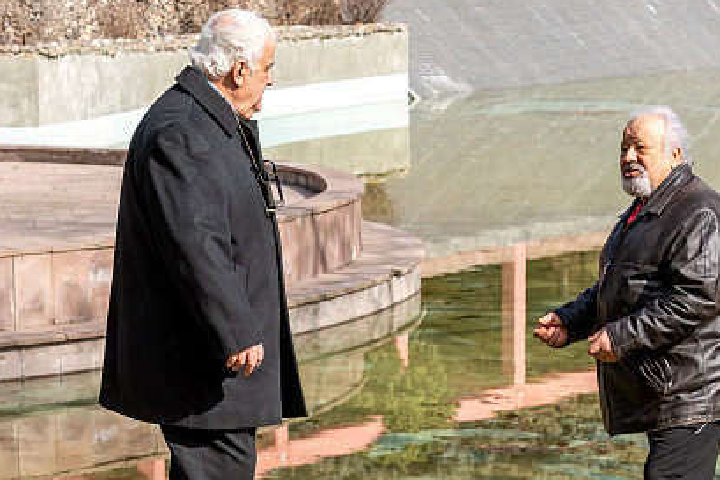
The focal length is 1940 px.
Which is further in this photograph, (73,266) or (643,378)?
(73,266)

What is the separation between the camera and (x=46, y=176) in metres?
15.7

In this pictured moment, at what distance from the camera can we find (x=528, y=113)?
89.3 ft

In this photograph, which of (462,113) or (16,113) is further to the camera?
(462,113)

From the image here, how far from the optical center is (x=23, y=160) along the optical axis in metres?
17.0

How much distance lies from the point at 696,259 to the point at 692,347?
248 mm

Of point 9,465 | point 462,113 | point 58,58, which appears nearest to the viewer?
point 9,465

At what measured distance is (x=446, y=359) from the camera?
11144 millimetres

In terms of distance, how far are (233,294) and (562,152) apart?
686 inches

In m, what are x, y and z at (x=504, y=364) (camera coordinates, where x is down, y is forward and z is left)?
(0.71, 10.98, -0.82)

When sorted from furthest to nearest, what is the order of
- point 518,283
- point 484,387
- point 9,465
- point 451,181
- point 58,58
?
point 58,58 → point 451,181 → point 518,283 → point 484,387 → point 9,465

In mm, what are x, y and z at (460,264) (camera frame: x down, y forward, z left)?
(184, 14484, -749)

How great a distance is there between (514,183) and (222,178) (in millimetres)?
14349

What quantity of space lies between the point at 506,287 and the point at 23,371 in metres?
4.23

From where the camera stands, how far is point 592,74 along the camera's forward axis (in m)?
33.3

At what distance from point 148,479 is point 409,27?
78.2 feet

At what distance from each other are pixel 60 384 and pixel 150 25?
18.3 meters

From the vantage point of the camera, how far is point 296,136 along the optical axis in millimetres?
24584

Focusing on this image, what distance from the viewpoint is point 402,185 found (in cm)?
1949

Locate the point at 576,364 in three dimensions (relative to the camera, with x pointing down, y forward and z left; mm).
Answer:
(707, 10953, -1224)

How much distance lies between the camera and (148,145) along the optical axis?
203 inches

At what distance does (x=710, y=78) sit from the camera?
33.4 m

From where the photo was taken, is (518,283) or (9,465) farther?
(518,283)
